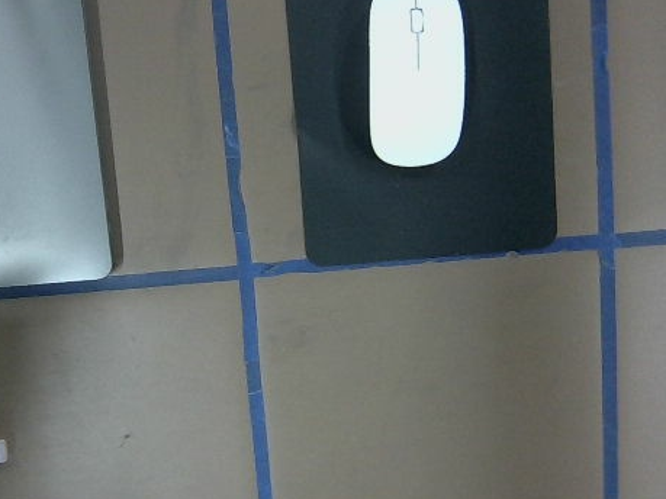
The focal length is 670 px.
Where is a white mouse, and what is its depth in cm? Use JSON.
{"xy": [415, 16], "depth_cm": 41.1}
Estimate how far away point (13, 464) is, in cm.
48.6
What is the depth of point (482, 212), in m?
0.444
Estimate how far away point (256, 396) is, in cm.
47.0
